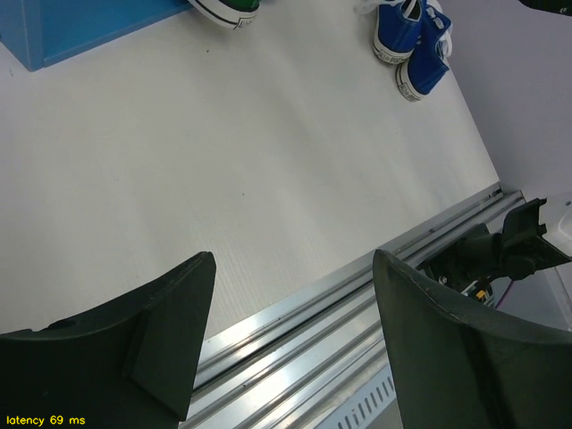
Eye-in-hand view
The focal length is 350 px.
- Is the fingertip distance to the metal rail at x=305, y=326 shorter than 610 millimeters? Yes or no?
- yes
